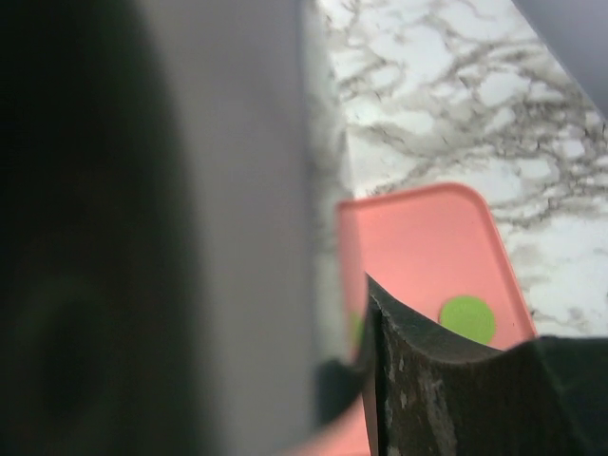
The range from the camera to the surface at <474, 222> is 0.35 m.
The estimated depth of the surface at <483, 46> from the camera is 0.43 m.
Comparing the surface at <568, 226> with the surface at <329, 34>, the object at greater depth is the surface at <329, 34>.
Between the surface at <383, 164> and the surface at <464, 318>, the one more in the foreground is the surface at <464, 318>.
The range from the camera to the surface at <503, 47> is 0.42 m.
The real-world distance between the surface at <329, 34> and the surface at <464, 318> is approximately 0.37 m.
